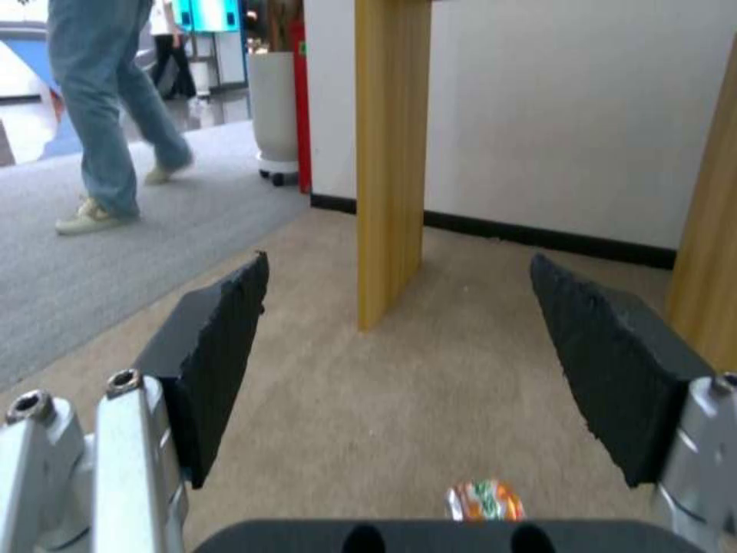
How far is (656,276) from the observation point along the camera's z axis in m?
1.112

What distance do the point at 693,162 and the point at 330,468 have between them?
47.42 inches

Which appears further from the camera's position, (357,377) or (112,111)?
(112,111)

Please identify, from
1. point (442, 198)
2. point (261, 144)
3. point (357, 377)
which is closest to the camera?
point (357, 377)

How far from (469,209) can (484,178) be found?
9.9cm

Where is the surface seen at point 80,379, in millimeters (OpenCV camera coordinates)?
(-600, 159, 768)

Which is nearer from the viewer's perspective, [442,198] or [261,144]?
[442,198]

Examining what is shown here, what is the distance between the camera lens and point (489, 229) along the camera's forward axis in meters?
1.360

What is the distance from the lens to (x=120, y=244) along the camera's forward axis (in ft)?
4.430

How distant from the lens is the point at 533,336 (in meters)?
0.877

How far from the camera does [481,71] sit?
1253 millimetres

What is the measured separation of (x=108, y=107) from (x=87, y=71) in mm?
105

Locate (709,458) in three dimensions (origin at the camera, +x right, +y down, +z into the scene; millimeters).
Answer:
(65, 26, 71)

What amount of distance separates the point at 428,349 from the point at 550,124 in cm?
76.1

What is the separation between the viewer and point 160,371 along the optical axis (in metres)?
0.078

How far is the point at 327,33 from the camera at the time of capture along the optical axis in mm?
1434

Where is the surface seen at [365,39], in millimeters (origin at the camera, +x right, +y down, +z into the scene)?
(-8, -340, 711)

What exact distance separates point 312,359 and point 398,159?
41.7 cm

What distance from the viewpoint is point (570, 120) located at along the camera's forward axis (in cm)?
118.0

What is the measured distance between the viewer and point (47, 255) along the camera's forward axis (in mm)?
1275

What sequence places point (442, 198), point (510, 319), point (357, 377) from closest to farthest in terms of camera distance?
point (357, 377)
point (510, 319)
point (442, 198)

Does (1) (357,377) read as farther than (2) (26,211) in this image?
No

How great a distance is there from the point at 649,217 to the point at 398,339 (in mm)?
881
